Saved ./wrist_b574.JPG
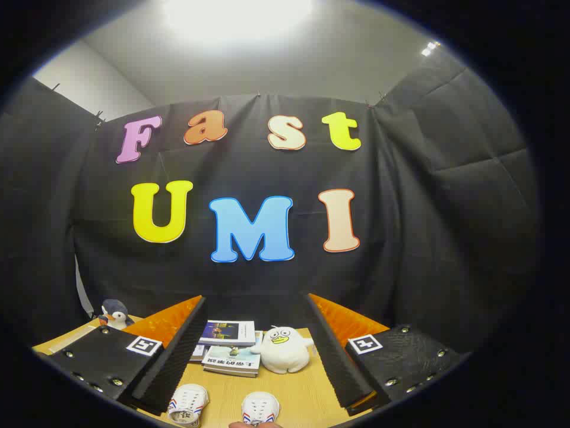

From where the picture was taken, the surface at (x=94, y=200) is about 29 in away.
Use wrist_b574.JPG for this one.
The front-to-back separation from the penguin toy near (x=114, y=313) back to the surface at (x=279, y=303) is 17 in.
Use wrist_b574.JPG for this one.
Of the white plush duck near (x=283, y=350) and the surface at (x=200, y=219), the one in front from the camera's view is the white plush duck near (x=283, y=350).
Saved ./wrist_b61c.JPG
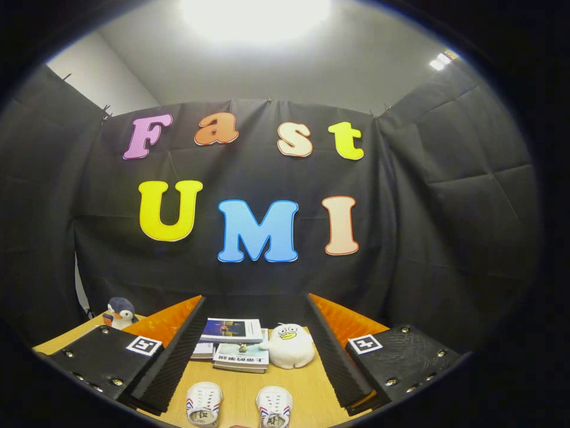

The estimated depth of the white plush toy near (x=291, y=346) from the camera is 18 in.
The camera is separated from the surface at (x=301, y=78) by 78 in.
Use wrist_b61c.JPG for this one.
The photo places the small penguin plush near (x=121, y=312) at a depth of 16 in.
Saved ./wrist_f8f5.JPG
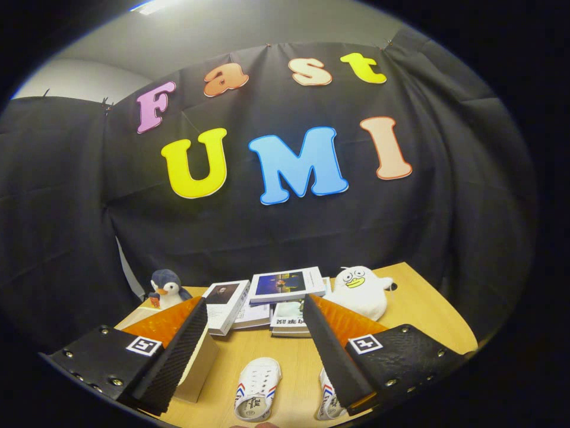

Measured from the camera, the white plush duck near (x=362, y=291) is 17 in away.
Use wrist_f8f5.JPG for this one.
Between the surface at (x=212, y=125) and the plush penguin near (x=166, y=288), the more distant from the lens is the surface at (x=212, y=125).
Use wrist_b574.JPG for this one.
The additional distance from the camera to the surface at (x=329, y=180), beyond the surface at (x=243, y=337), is 16 in.
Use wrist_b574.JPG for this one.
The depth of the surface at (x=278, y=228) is 34 in.
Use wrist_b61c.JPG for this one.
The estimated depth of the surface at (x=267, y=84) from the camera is 84 in.
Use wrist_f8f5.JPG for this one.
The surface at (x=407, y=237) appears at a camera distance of 31 in.
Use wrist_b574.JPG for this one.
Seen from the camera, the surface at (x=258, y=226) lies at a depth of 33 in.
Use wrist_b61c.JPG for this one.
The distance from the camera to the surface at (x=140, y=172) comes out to 33 in.
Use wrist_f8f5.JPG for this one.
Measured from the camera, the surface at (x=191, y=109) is 30 in away.
